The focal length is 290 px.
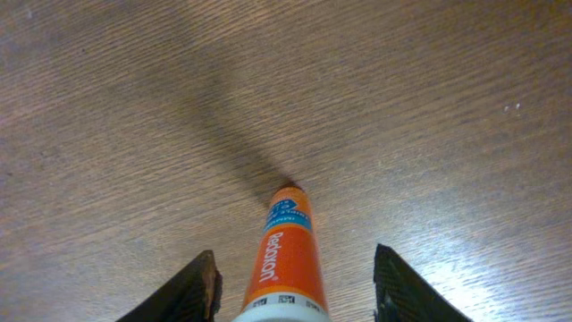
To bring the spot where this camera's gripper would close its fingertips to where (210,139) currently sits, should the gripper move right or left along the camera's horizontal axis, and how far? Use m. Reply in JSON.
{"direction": "left", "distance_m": 0.048}

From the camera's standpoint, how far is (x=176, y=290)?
6.7 centimetres

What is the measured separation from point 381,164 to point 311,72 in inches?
2.96

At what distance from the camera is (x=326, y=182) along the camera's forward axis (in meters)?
0.20

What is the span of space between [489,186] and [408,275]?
0.517 feet

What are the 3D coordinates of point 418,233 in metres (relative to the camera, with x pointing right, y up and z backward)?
(0.093, -0.050, -0.198)

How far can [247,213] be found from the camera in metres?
0.20

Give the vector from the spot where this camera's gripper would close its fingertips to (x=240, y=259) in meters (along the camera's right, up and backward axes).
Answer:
(-0.030, -0.036, -0.111)

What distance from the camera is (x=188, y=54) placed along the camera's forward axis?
18.6 cm

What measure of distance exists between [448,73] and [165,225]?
213 millimetres

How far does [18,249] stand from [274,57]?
0.23 metres

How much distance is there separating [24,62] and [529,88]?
32.8cm

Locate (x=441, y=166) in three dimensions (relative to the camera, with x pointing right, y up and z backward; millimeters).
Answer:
(104, -4, -190)

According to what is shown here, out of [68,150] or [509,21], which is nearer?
[509,21]

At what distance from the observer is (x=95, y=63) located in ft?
0.62

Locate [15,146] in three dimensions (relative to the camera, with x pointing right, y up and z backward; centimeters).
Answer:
(-18.6, 1.0, -20.0)

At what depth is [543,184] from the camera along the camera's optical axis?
0.19 m

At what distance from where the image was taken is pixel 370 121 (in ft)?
0.61

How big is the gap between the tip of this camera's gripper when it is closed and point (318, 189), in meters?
0.10

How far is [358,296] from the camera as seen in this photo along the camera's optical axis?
207 mm

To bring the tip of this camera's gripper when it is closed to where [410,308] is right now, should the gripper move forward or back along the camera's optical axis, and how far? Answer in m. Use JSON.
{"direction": "back", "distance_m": 0.029}

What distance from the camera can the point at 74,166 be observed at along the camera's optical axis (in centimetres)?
20.0

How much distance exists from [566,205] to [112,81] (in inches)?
12.28
